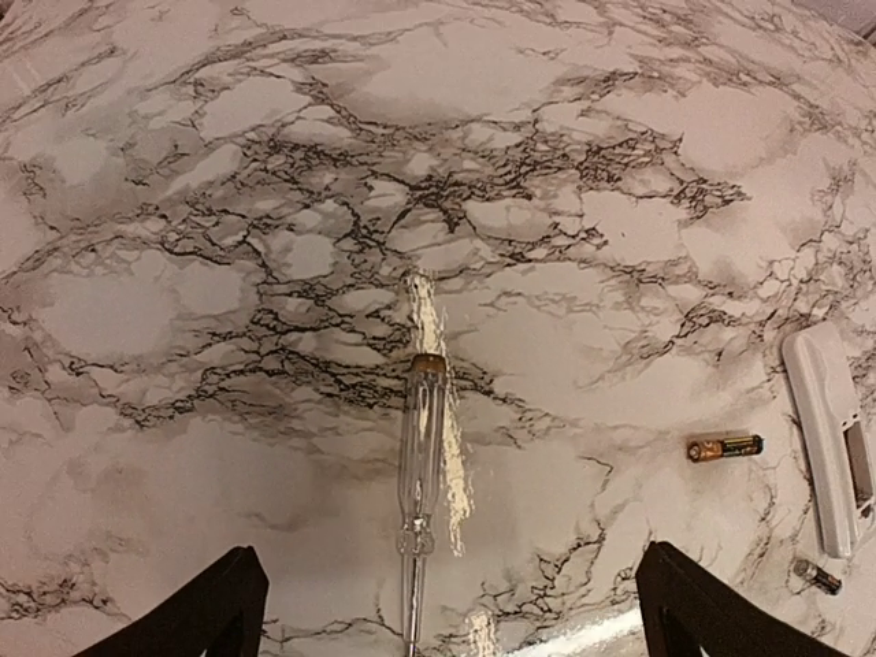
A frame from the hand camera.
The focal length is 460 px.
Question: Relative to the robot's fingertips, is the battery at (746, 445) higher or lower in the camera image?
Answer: Higher.

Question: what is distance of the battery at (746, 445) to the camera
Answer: 7.1 inches.

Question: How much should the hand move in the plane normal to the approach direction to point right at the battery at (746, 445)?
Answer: Right 5.4 inches, then down 1.3 inches.

